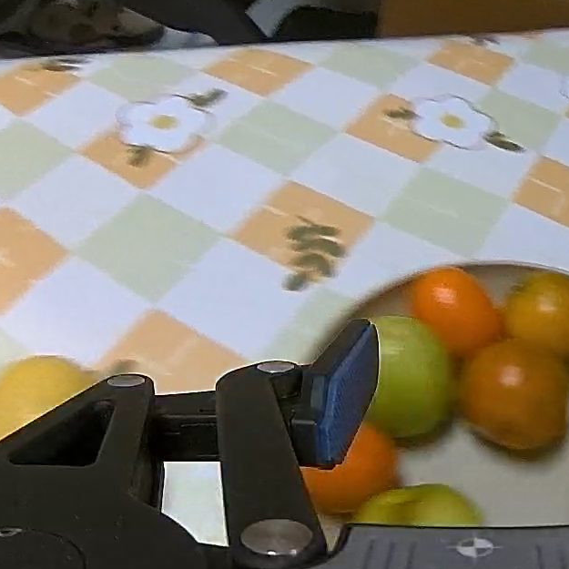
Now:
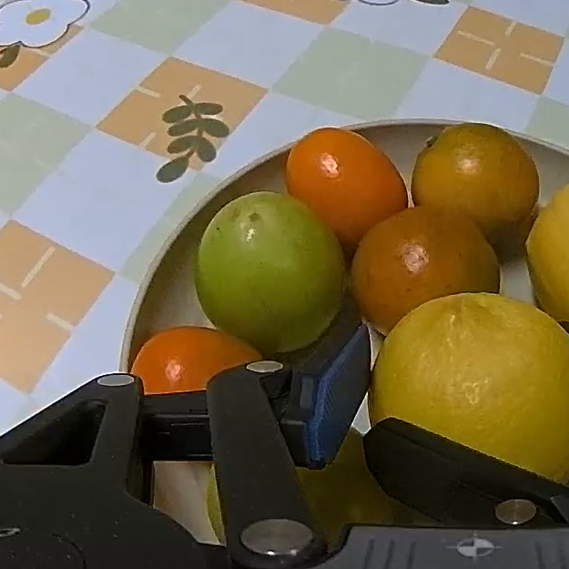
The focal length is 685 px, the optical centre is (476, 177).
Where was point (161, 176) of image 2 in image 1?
[287, 285]
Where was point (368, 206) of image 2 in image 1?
[474, 334]
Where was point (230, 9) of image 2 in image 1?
[338, 140]
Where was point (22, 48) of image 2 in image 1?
[151, 151]
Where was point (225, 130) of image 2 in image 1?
[341, 251]
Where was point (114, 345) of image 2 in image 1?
hidden
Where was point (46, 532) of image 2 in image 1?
on the gripper
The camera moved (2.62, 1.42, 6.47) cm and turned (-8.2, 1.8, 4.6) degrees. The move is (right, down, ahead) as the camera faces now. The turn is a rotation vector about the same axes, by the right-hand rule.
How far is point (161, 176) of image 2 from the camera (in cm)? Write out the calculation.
Same point in image 1: (287, 285)
Lens distortion: too large to triangulate
Depth: about 24.2 cm
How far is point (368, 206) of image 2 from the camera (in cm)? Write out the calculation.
Same point in image 1: (474, 334)
Lens distortion: small
Without the rotation = (474, 334) rotated by (8.2, -1.8, -4.6) degrees = (461, 234)
Shift in x = 461 - 368 = 93 px
Pixels from centre = 461 - 476 = -15 px
Depth = (focal length * move right - pixels from centre * move ahead) / shift = (685 * 2.62 - (-15) * 6.47) / 93 = (1794.7 - (-97.05)) / 93 = 1891.75 / 93 = 20.3 cm
